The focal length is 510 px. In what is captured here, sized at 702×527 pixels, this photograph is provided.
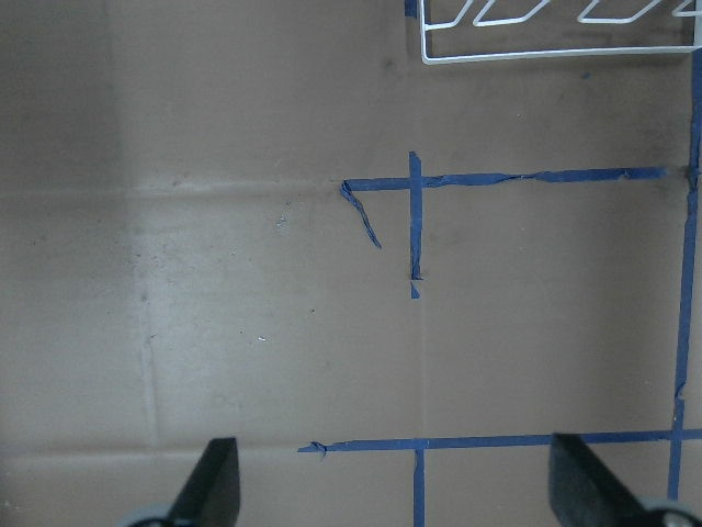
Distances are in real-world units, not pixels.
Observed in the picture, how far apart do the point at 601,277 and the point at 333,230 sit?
0.241 meters

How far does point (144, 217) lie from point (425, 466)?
0.344 m

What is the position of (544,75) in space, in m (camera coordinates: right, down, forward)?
(0.161, -0.158, 0.428)

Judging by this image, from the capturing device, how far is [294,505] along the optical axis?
0.490m

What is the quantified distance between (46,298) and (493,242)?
0.404 metres

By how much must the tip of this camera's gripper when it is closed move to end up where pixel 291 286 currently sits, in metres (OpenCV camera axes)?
(-0.067, -0.037, 0.297)

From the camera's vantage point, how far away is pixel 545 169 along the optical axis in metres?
0.440

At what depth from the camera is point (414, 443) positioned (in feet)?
1.571

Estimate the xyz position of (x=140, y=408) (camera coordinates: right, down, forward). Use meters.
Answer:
(-0.198, 0.136, 0.476)

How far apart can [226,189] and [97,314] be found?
166 millimetres

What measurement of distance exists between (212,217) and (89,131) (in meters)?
0.127

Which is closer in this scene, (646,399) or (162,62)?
(162,62)

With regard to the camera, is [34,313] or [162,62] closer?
[162,62]

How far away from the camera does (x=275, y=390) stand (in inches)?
18.61

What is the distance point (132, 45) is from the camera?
42.7cm

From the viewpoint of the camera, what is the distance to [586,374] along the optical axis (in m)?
0.467

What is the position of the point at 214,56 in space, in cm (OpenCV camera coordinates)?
(-11.7, -17.4, 42.8)

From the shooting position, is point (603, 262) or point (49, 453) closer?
point (603, 262)

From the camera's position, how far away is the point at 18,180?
0.445m

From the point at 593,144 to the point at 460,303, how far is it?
178 mm

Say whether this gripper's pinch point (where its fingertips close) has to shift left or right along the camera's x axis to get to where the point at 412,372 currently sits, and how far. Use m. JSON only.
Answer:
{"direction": "right", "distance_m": 0.043}

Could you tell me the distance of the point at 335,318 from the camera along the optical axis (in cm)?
46.2

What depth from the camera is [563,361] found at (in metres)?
0.465

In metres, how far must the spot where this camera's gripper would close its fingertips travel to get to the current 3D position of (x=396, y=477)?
0.356

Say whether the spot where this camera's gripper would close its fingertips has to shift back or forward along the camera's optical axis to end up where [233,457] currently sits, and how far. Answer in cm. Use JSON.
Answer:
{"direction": "back", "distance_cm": 1.9}
